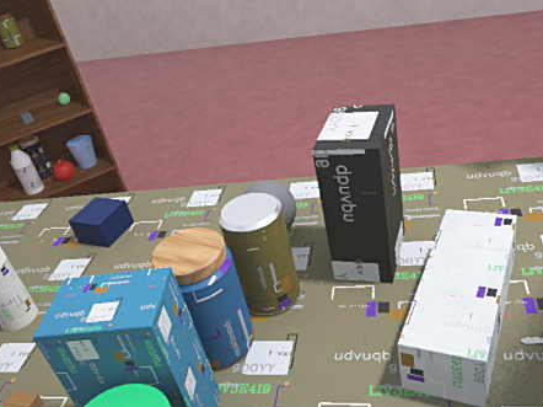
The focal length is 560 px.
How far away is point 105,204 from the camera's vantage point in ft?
2.653

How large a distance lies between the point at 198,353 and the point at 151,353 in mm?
82

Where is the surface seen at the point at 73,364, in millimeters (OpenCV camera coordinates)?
(-152, 123, 424)

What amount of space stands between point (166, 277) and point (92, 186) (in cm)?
188.0

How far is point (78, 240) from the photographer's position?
80.9 centimetres

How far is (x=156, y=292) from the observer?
1.391 ft

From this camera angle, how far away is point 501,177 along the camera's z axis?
73.7 centimetres

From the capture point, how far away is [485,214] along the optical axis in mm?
585

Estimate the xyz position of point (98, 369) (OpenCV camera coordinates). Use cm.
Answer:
(-13.2, 12.7, 42.5)

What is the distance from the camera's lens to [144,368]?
420 millimetres

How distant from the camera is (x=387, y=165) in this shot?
56.4 centimetres

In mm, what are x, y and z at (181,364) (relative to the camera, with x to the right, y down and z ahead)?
(-72, 128, 442)

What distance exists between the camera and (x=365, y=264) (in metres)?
0.609

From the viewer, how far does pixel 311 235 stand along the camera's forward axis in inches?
28.16
